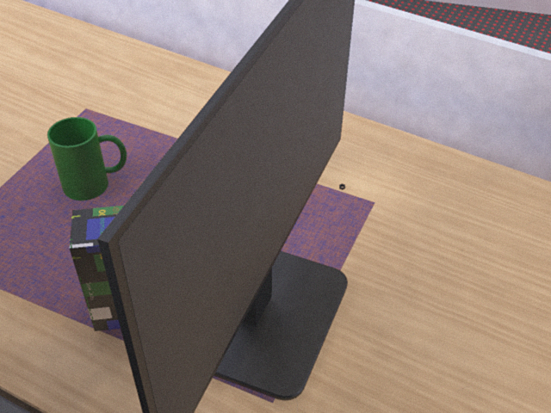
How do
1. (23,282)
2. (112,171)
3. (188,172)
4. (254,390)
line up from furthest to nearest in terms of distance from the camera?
(112,171)
(23,282)
(254,390)
(188,172)

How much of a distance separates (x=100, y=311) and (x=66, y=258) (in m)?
0.152

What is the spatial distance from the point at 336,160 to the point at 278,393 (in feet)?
1.484

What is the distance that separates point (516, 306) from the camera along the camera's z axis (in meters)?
0.957

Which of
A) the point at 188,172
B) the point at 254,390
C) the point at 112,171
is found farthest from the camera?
the point at 112,171

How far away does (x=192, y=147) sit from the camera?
1.731 ft

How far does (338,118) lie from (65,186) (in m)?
0.435

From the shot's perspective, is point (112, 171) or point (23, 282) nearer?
point (23, 282)

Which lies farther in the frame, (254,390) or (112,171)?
(112,171)

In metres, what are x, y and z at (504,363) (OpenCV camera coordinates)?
(0.300, 0.205, 0.893)

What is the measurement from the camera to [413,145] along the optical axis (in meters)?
1.196

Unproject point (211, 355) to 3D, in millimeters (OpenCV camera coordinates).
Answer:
(-67, 157, 730)

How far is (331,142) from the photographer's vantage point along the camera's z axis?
3.246 feet

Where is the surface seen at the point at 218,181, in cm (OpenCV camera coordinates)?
(-4.9, -2.1, 60.1)

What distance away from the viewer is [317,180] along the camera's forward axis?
0.972 m

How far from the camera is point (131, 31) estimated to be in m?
1.616

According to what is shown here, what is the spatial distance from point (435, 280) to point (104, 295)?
1.502ft

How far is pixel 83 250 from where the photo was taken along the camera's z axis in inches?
31.90

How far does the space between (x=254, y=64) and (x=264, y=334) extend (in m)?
0.424

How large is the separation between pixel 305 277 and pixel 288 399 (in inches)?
7.40

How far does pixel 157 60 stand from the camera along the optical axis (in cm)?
136.4

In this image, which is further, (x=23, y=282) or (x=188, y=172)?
(x=23, y=282)

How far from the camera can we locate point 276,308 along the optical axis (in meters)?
0.940
